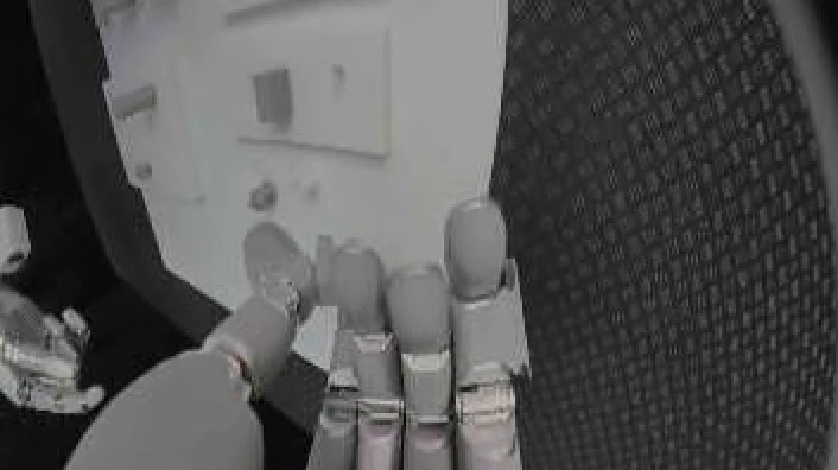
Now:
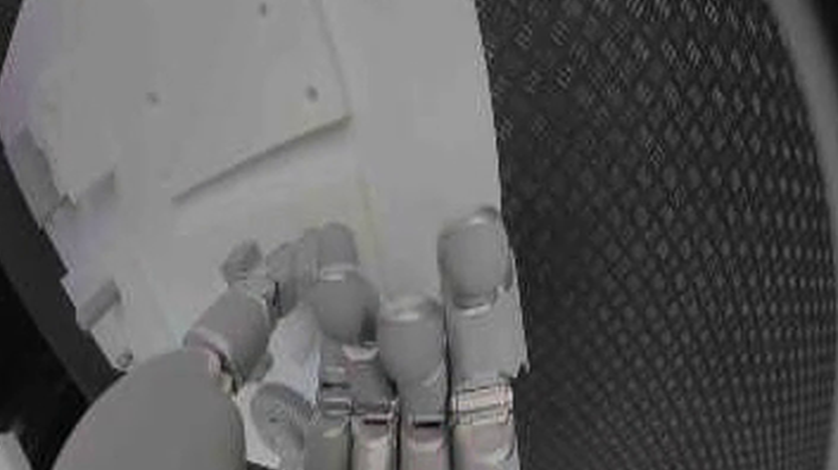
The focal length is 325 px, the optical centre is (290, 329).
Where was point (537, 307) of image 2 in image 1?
[521, 219]
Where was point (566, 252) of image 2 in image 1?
[556, 175]
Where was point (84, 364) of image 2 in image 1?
[98, 173]
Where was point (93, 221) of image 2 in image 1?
[149, 27]
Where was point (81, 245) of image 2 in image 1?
[132, 48]
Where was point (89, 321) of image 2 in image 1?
[118, 114]
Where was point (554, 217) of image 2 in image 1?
[551, 136]
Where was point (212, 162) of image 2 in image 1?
out of view
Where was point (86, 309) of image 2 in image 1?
[120, 101]
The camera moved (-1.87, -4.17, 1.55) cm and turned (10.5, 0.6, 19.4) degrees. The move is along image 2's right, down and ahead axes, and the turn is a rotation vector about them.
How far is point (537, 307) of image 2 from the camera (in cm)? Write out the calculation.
Match in image 1: (521, 219)
Lens distortion: too large to triangulate
Depth by eye ≈ 11.6 cm
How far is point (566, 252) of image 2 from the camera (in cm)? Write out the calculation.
Match in image 1: (556, 175)
Lens distortion: too large to triangulate
Depth by eye ≈ 9.9 cm
